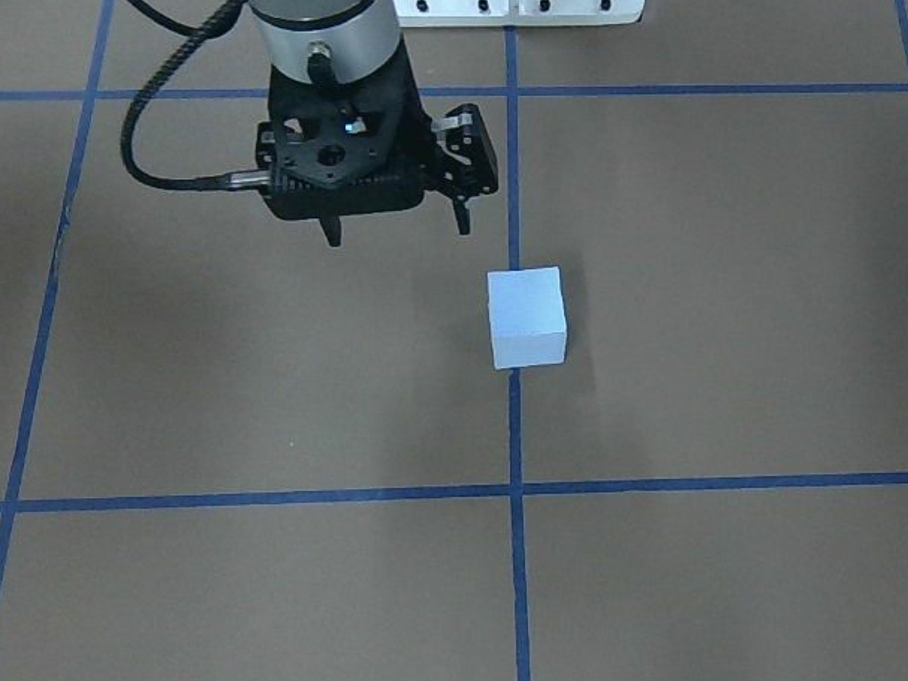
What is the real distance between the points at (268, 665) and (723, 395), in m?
0.418
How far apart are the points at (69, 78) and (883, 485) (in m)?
0.830
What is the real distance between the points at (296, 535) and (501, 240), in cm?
31.0
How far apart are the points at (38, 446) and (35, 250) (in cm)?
18.6
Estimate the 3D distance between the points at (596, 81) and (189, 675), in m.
0.637
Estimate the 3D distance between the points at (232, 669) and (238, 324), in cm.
28.7
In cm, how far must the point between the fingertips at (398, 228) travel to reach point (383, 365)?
17.6
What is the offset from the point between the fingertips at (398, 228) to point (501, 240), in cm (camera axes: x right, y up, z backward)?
5.7, 1.4, -19.1
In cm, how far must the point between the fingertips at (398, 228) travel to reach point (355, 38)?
20.6
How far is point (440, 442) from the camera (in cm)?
84.9
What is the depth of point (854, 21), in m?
1.060
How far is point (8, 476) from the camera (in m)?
0.817
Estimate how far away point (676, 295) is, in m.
0.916
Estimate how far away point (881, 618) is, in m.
0.808
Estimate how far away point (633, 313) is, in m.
0.904
